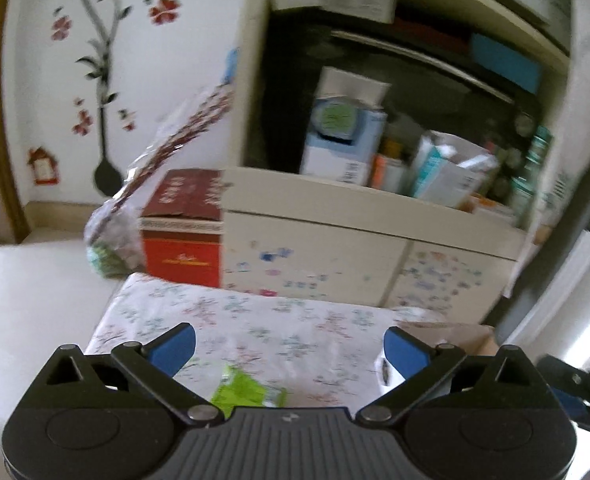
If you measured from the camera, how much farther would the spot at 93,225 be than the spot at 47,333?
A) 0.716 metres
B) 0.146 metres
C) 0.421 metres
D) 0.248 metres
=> B
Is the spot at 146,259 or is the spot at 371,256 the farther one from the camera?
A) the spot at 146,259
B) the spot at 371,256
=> A
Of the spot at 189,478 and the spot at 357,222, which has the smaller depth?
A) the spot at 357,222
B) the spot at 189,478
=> B
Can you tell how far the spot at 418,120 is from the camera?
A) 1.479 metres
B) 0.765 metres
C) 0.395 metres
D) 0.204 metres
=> C
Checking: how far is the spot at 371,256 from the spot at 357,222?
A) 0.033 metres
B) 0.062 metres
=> B
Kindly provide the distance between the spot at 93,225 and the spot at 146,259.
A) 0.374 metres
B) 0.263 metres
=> B
